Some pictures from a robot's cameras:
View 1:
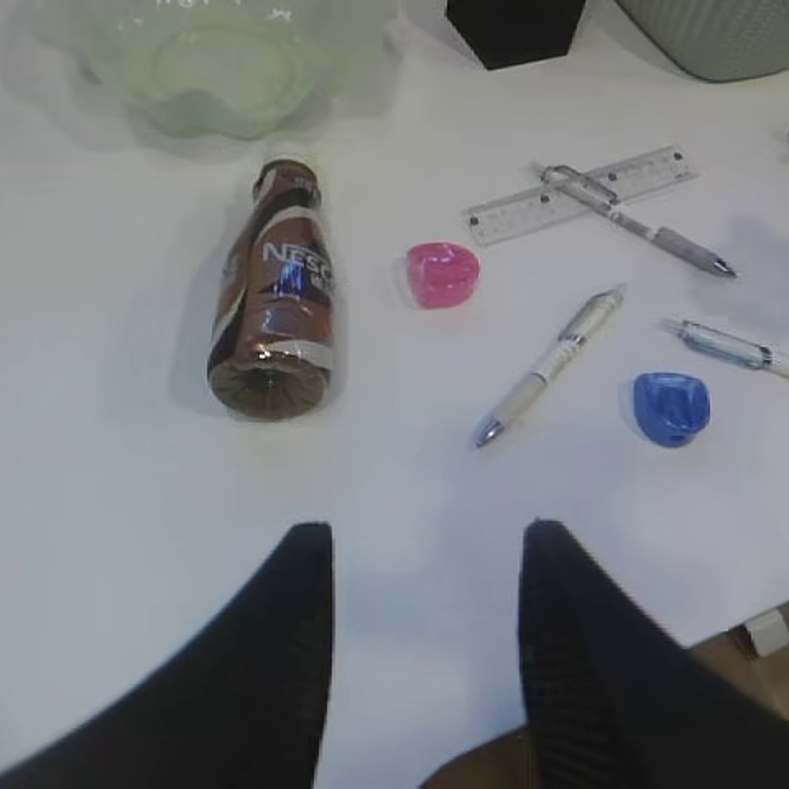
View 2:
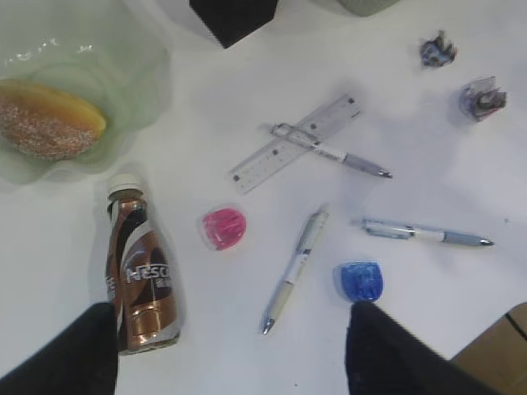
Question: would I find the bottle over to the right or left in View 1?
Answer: Left.

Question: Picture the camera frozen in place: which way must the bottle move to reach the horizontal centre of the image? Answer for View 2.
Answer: Right.

